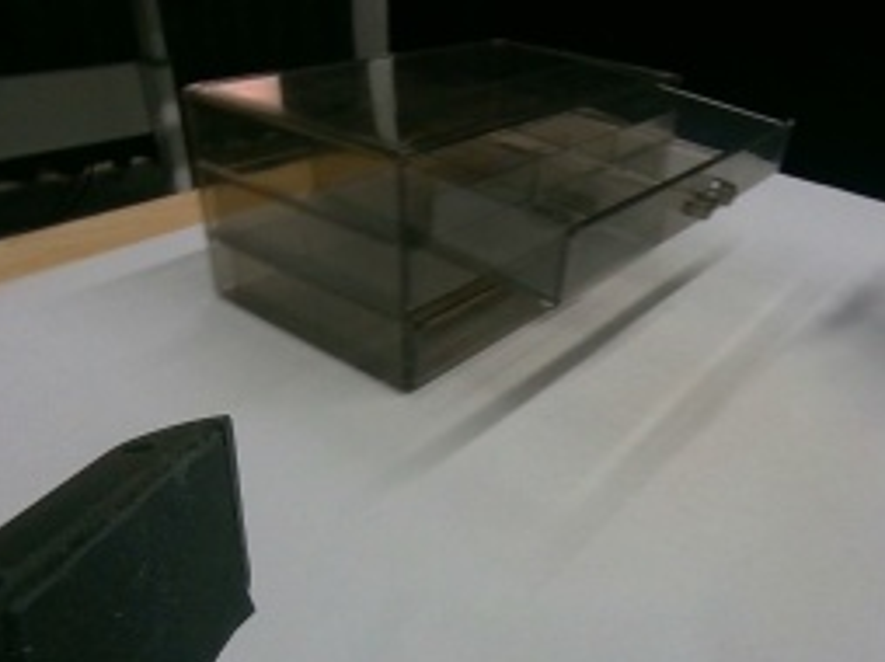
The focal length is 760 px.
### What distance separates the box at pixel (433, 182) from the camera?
27.8 centimeters, roughly.

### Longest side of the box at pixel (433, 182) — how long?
Around 29.9 centimeters long.

